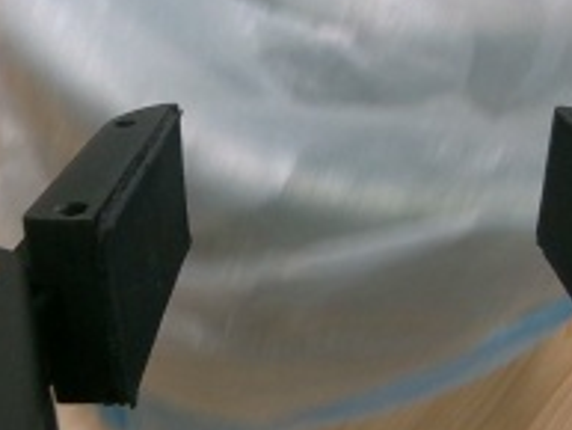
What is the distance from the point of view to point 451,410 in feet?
1.01

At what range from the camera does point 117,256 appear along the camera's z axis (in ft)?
0.26

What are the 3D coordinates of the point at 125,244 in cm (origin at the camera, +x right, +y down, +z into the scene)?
(-2.0, 0.4, 8.2)

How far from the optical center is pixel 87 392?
0.08 metres

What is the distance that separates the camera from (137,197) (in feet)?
0.28

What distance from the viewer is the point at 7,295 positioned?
7.1cm

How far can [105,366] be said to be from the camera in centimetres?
8.1

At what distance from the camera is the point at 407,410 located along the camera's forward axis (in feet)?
1.01

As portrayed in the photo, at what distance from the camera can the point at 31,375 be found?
0.201 feet

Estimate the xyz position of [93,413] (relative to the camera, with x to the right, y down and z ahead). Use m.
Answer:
(-0.084, 0.087, 0.296)

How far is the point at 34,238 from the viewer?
7.6 cm
